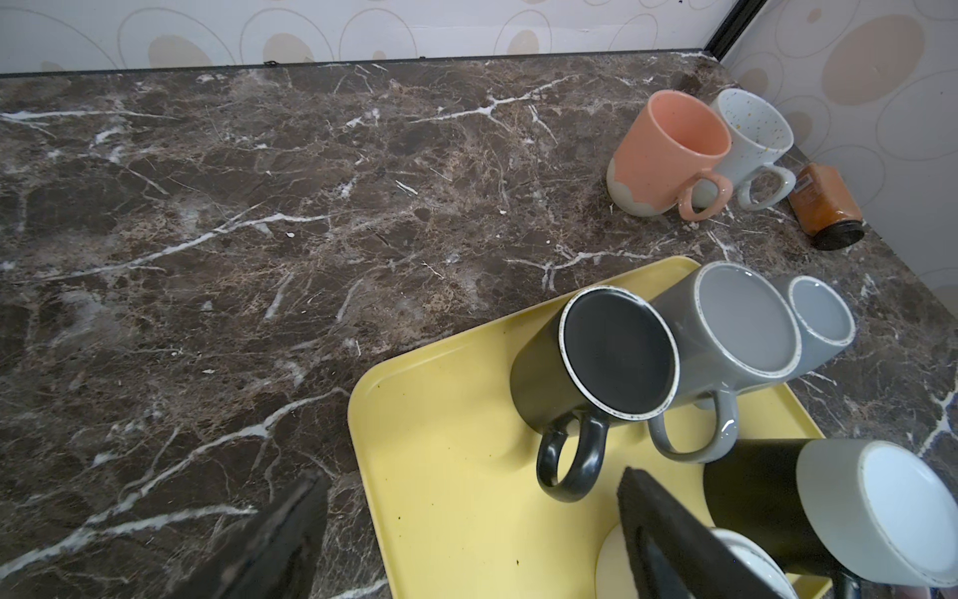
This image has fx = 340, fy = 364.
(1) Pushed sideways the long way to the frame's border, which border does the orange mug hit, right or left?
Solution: left
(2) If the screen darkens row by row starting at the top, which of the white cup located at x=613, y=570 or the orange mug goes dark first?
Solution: the orange mug
